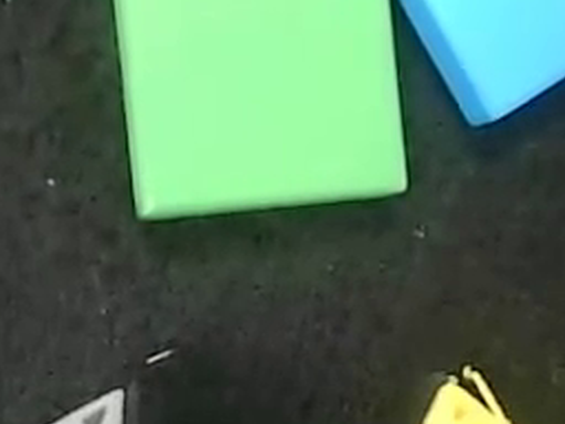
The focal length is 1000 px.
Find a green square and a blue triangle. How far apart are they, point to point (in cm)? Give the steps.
Green square: at (252, 36), depth ~ 13.3 cm
Blue triangle: at (513, 14), depth ~ 13.9 cm
Offset across the image ~ 3.7 cm
Depth offset = 13.9 - 13.3 = 0.6 cm
Total distance = sqrt(offset across the image**2 + depth offset**2) = sqrt(3.7**2 + 0.6**2) = 3.7 cm
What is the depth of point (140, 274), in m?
0.140
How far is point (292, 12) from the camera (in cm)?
13.4
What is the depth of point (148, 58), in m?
0.131
